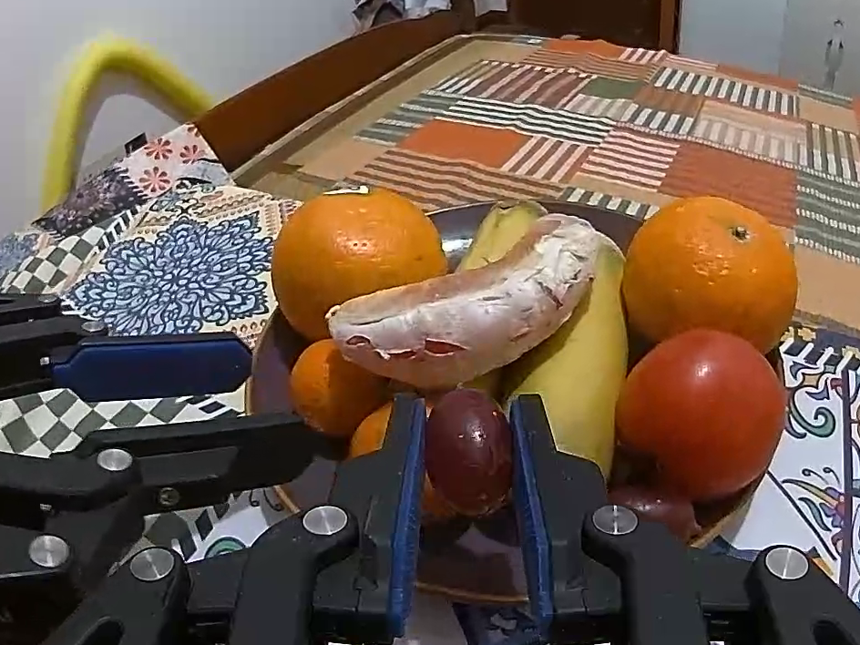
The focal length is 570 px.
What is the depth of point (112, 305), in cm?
27.8
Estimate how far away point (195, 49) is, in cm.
130.9
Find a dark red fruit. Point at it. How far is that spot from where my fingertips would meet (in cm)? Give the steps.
Where the fingertips would meet: at (465, 432), depth ≈ 12.9 cm
Dark red fruit: at (469, 464), depth ≈ 10.6 cm
Ahead = object depth - fingertip depth = 10.6 - 12.9 = -2.3 cm
Right of the fingertips ≈ 0.1 cm
Down from the fingertips ≈ 0.0 cm
Distance = √(ahead² + right² + down²) = √((-2.3)² + 0.1² + 0.0²) = 2.3 cm
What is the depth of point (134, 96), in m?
1.179
